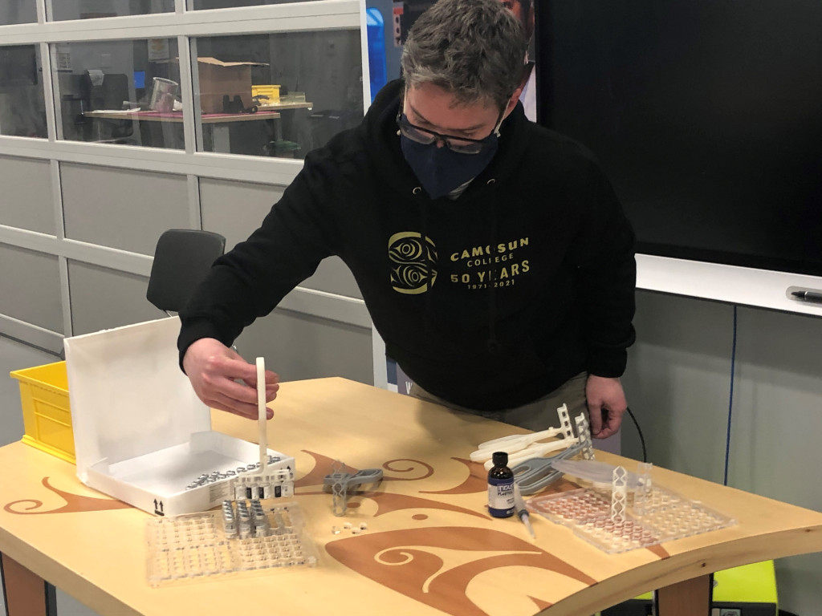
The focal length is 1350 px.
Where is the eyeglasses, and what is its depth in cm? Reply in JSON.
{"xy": [437, 136], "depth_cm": 187.8}
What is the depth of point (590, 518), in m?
1.766
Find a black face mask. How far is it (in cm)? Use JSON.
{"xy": [445, 163], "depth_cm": 191.3}
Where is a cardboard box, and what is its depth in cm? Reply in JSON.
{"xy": [148, 422], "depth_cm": 197.9}
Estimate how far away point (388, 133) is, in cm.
197.0
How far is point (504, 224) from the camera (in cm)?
196.5
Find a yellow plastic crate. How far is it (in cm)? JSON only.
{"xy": [46, 409], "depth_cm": 202.3}
